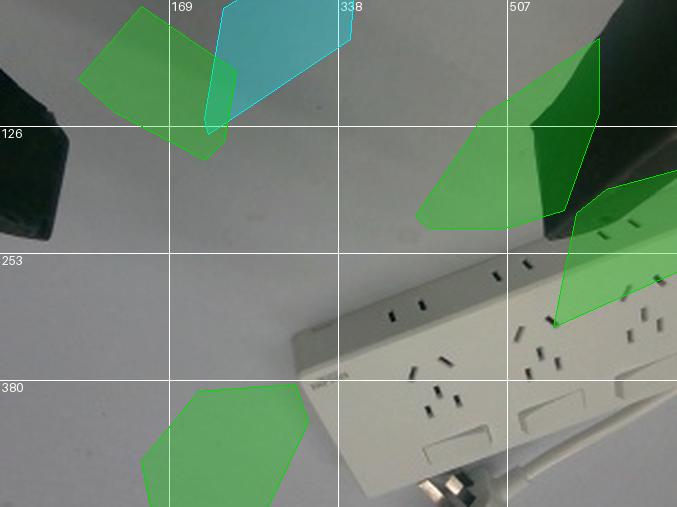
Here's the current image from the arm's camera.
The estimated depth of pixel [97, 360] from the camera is 0.196 meters.
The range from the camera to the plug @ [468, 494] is 0.239 meters.
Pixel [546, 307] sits 0.180 meters from the camera.
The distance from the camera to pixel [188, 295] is 0.187 meters.
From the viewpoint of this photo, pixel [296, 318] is 0.197 meters away.
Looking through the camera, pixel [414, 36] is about 0.152 meters away.
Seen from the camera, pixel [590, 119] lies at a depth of 0.073 meters.
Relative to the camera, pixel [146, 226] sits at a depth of 0.172 meters.
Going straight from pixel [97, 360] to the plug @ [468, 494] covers 0.184 meters.
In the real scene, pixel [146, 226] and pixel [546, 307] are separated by 0.148 meters, point to point.
